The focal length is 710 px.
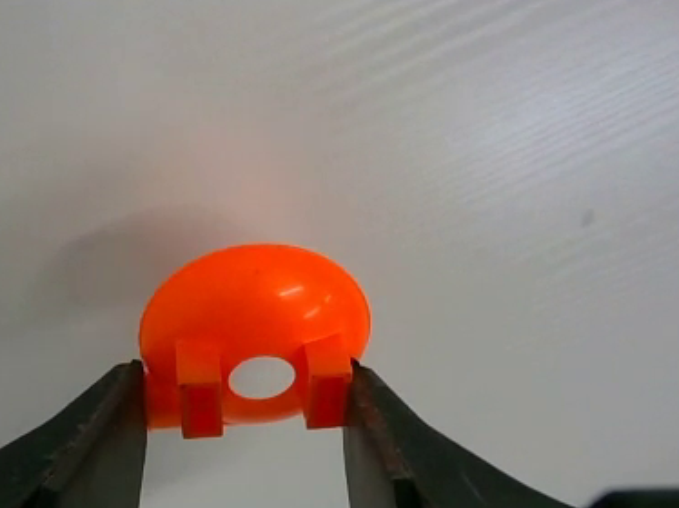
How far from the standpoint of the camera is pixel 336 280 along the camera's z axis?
13.5cm

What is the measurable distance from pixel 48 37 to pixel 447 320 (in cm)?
12.8

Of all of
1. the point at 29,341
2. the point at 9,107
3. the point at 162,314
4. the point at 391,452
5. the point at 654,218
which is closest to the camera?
the point at 391,452

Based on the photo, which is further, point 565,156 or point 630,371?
point 630,371

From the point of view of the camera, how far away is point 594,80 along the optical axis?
190 millimetres

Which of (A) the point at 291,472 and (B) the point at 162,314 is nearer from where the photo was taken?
(B) the point at 162,314

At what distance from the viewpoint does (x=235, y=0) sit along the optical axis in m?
0.16

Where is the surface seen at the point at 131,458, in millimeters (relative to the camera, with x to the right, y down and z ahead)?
(-38, 37, 124)

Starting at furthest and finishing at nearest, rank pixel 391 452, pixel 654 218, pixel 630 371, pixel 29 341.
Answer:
pixel 630 371, pixel 654 218, pixel 29 341, pixel 391 452

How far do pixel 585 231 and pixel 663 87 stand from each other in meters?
0.04

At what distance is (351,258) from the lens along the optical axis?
0.19m

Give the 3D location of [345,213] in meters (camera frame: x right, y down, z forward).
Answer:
(0.001, -0.010, 0.186)

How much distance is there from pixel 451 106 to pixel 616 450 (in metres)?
0.14

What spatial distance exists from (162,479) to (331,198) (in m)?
0.10

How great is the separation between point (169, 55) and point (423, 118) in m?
0.06

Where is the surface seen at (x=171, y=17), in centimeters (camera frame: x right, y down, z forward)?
(-3.7, -5.2, 15.7)

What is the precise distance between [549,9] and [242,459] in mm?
147

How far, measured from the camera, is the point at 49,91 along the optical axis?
0.16 m

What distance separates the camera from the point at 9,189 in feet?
0.53

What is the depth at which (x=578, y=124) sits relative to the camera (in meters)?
0.19

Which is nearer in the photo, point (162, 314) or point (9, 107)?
point (162, 314)

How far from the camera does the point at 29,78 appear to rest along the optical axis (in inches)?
6.07

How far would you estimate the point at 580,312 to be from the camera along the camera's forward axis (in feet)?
0.72
